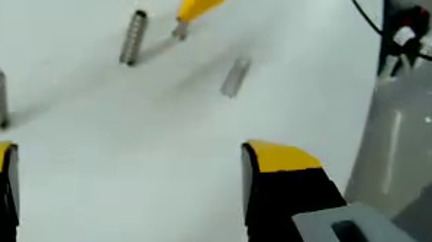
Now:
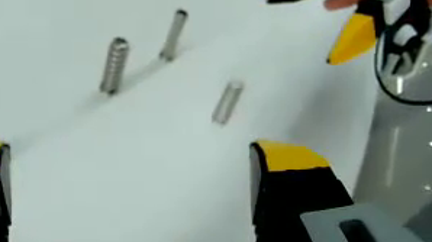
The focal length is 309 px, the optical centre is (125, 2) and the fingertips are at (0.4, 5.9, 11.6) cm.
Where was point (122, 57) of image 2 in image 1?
[141, 29]
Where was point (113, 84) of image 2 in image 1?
[132, 56]
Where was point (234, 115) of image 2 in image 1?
[242, 89]
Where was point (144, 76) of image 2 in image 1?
[159, 51]
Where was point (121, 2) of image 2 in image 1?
out of view
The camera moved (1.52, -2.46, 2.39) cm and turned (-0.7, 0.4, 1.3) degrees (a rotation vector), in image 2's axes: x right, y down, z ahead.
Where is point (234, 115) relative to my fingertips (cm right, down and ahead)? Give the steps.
Same point in image 1: (242, 89)
Lens distortion: too large to triangulate
Estimated depth ~ 26.0 cm
Right of the camera ~ 10.1 cm
Down from the camera ~ 10.5 cm
Offset = (right, down, depth) - fingertips = (10.1, 10.5, 26.0) - (0.4, 5.9, 11.6) = (9.7, 4.6, 14.4) cm
Would closing now pinch that exact spot? no
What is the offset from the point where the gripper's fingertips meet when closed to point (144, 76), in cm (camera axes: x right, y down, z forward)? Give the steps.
Same point in image 1: (159, 51)
Lens distortion: small
Corrected for the turn = (159, 51) rotated by (0.7, -0.4, -1.3) degrees = (158, 46)
Disparity in y = 46 - 76 = -30 px
Pixels from centre = 46 - 2 = 44 px
Depth = (focal length * move down - pixels from centre * move ahead) / disparity = (309 * (-2.46) - 44 * 2.39) / (-30) = (-760.14 - 105.16) / (-30) = -865.3 / (-30) = 28.8 cm
Right of the camera = (x - centre x) * depth / focal length = (144 - 125) * 28.8 / 309 = 1.8 cm
Down from the camera = (y - centre y) * depth / focal length = (76 - 2) * 28.8 / 309 = 6.9 cm
Offset = (right, down, depth) - fingertips = (1.8, 6.9, 28.8) - (0.4, 5.9, 11.6) = (1.4, 1.0, 17.2) cm
Would closing now pinch that exact spot? no
